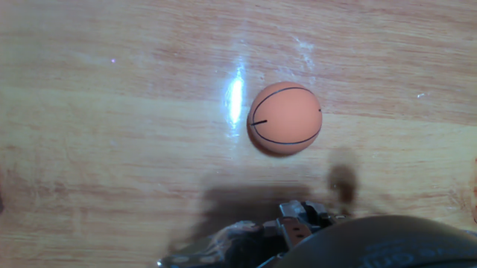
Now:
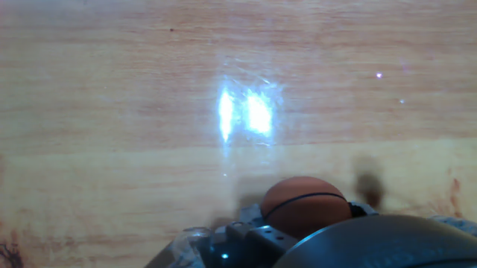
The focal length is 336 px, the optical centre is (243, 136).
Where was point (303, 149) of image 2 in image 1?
[327, 118]
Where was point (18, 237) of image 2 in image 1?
[2, 176]
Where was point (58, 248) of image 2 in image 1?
[46, 193]
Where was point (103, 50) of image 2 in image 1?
out of view
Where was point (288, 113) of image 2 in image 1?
[316, 77]
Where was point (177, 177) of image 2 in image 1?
[186, 132]
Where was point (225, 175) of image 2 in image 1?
[239, 136]
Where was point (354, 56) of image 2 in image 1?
[393, 25]
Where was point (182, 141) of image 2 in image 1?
[197, 93]
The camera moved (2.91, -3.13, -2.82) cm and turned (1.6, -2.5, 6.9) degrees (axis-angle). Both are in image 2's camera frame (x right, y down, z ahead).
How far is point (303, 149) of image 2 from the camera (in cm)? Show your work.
In image 1: (327, 118)
Lens distortion: small
With the camera's turn undone = (327, 118) rotated by (-1.6, 2.5, -6.9) degrees = (340, 116)
Disparity in x = 340 - 303 = 37 px
Pixels from centre = 340 - 243 = 97 px
Depth = (focal length * move right - pixels from centre * move ahead) / disparity = (336 * 2.91 - 97 * (-2.82)) / 37 = (977.76 - (-273.54)) / 37 = 1251.3 / 37 = 33.8 cm
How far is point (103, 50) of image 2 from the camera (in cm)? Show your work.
In image 1: out of view, so can't triangulate
Depth by eye ≈ 34.5 cm
